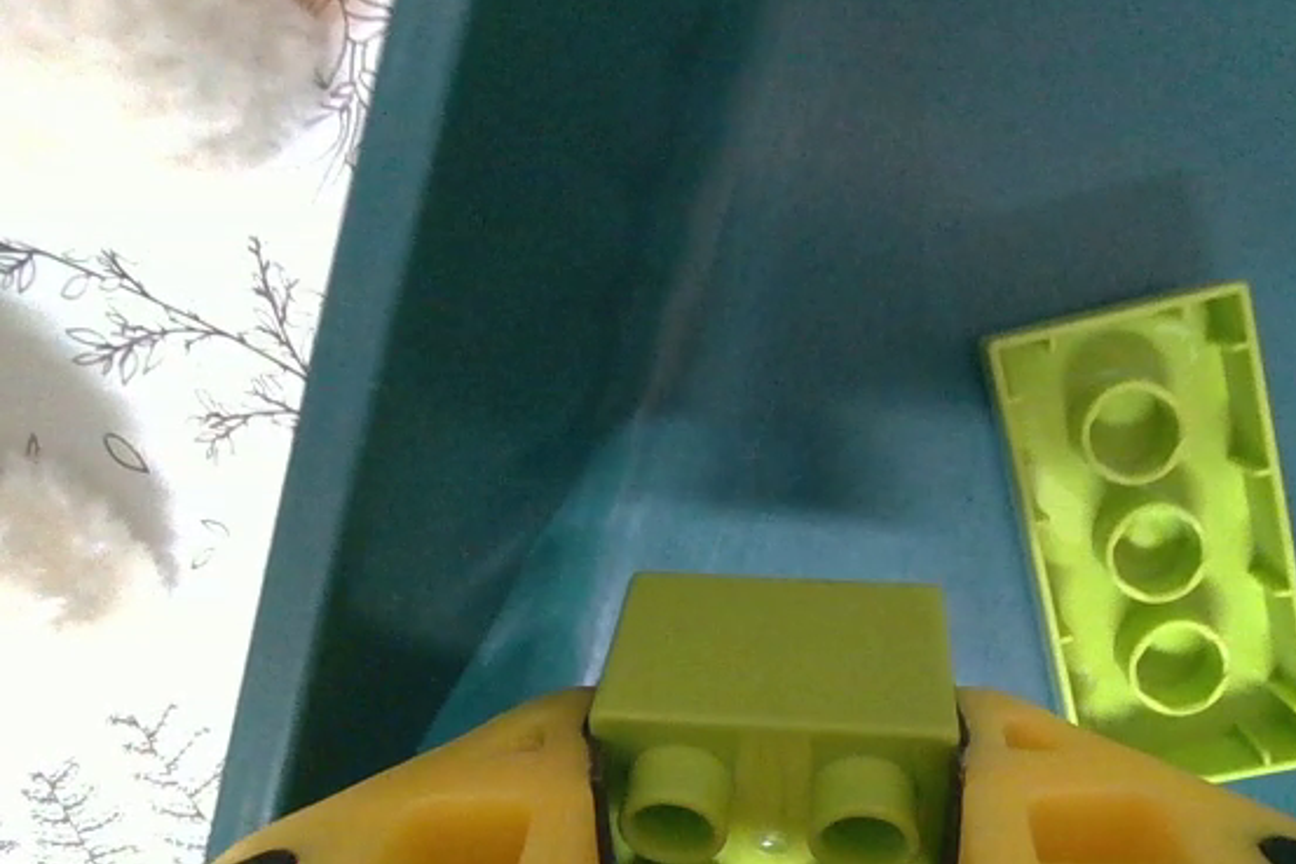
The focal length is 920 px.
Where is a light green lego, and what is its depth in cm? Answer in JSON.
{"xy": [1133, 408], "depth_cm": 11.8}
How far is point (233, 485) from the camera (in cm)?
14.0
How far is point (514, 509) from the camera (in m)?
0.10
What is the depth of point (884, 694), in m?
0.09
